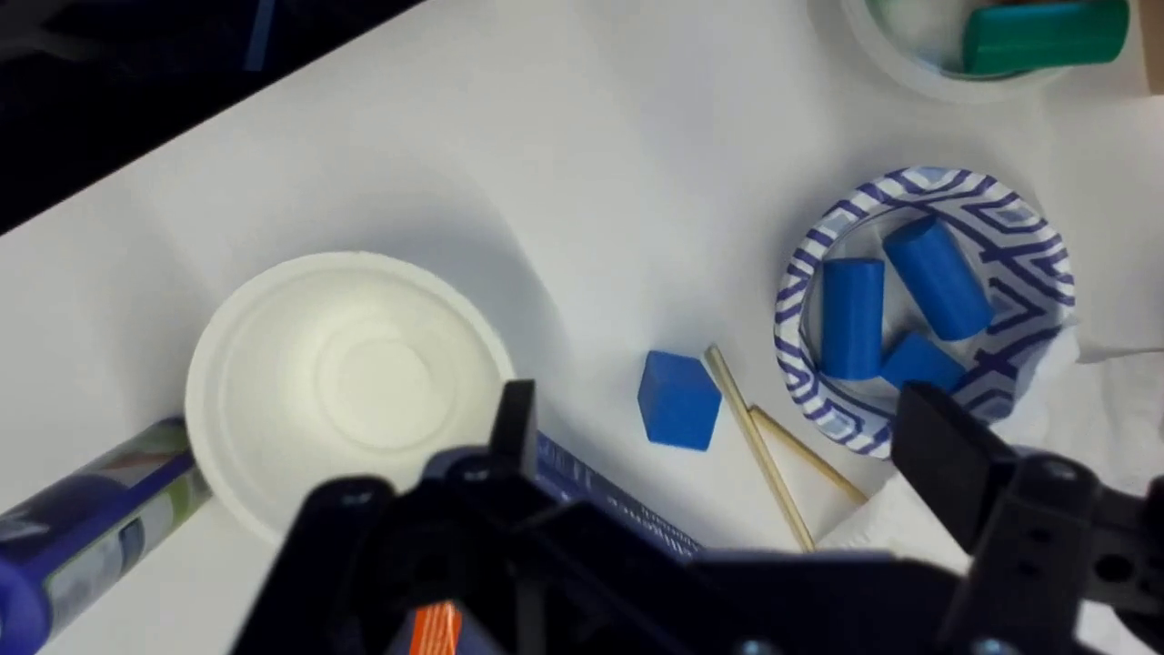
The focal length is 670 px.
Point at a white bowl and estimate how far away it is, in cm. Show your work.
Location: (263, 355)
Edges: (192, 445), (479, 312)
Apparent span = sqrt((479 - 192)**2 + (445 - 312)**2) = 316 px
Real span ~ 14.8 cm
Depth = focal length * real span / apparent span = 670 * 14.8 / 316 = 31.4 cm
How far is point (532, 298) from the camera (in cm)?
36.2
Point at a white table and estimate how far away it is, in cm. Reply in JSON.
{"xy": [599, 163], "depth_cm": 34.7}
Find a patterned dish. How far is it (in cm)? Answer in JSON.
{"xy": [790, 319], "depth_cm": 33.6}
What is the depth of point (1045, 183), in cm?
35.5
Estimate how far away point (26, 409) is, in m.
0.366
